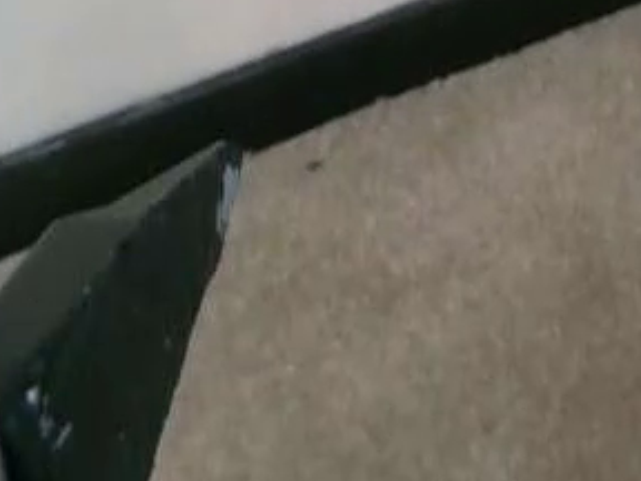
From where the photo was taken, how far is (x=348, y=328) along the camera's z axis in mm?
413

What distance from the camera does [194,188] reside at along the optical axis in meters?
0.118

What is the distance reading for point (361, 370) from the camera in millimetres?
395

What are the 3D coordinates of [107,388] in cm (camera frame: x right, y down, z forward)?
(-2.5, 1.3, 9.7)

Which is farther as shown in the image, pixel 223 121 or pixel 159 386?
pixel 223 121

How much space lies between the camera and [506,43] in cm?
51.6

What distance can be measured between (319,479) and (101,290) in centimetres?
28.4

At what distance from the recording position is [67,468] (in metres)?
0.089

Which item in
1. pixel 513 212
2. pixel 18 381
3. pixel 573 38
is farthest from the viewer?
pixel 573 38

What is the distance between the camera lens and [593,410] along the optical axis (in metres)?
0.349

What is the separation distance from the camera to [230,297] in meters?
0.444

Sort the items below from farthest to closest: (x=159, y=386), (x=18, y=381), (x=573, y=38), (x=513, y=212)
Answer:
(x=573, y=38), (x=513, y=212), (x=159, y=386), (x=18, y=381)

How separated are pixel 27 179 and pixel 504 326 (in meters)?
0.302

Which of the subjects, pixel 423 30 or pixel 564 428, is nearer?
pixel 564 428

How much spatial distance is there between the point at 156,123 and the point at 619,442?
1.045 feet

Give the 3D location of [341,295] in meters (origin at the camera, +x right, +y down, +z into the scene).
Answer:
(0.014, 0.023, 0.427)

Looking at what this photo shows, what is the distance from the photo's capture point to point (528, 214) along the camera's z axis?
16.96 inches

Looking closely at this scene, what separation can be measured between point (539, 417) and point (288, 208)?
19.6 centimetres

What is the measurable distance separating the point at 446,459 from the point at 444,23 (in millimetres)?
246

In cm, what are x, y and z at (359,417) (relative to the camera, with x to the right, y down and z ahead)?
(2.2, 6.8, 37.9)

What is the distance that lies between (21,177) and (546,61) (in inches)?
13.95

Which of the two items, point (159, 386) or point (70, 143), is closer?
point (159, 386)

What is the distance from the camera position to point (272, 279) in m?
0.444
